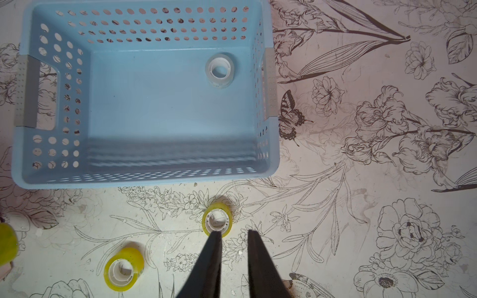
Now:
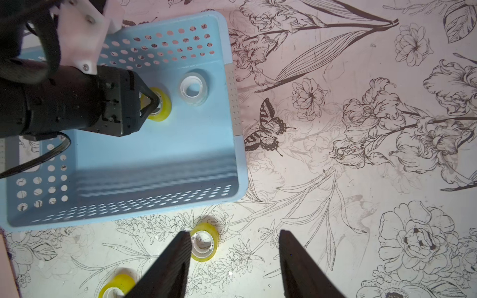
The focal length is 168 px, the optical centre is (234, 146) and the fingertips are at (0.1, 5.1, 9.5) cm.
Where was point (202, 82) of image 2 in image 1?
[230, 65]
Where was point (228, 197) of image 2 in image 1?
[259, 173]
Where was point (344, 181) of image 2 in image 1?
[352, 175]
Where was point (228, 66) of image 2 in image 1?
[269, 50]
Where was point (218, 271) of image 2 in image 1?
[228, 249]
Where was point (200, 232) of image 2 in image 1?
[215, 211]
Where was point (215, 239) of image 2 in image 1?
[230, 218]
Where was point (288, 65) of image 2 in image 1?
[311, 62]
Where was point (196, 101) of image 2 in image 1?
[222, 83]
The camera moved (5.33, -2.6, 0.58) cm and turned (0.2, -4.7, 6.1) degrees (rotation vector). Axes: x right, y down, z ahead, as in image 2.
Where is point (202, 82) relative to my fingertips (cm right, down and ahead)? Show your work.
In image 1: (230, 65)
Lens distortion: small
Without the rotation = (230, 65) rotated by (-0.2, 4.7, -6.1) degrees = (235, 66)
Parallax in x = 235 - 202 = 33 px
Pixels from centre = 235 - 234 = 1 px
Depth = (focal length * move right - pixels from centre * move ahead) / parallax = (168 * 5.33 - 1 * 0.58) / 33 = (895.44 - 0.58) / 33 = 894.86 / 33 = 27.1 cm
Right of the camera: about -5.2 cm
Down from the camera: about -9.8 cm
Offset = (right, down, depth) - fingertips = (-5.2, -9.8, 27.1) - (0.1, 5.1, 9.5) = (-5.3, -14.9, 17.6) cm
Between the fingers? no
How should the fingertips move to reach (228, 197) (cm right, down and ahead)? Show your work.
In image 1: (259, 173)
Lens distortion: small
Without the rotation = (259, 173) rotated by (-0.2, 4.7, -6.1) degrees = (276, 170)
Parallax in x = 276 - 228 = 48 px
Pixels from centre = 276 - 234 = 42 px
Depth = (focal length * move right - pixels from centre * move ahead) / parallax = (168 * 5.33 - 42 * 0.58) / 48 = (895.44 - 24.36) / 48 = 871.08 / 48 = 18.1 cm
Right of the camera: about -0.7 cm
Down from the camera: about 5.1 cm
Offset = (right, down, depth) - fingertips = (-0.7, 5.1, 18.1) - (0.1, 5.1, 9.5) = (-0.8, 0.0, 8.6) cm
Between the fingers? no
